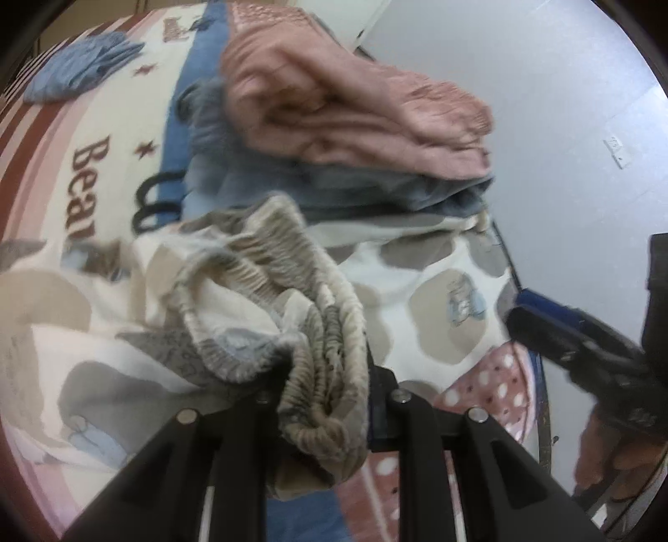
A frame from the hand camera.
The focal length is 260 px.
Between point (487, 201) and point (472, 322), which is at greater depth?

Point (487, 201)

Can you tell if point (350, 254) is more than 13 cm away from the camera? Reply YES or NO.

YES

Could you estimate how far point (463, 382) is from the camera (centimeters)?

Around 23 cm

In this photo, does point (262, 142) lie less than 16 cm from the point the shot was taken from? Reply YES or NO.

YES

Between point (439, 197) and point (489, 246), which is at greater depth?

Point (489, 246)

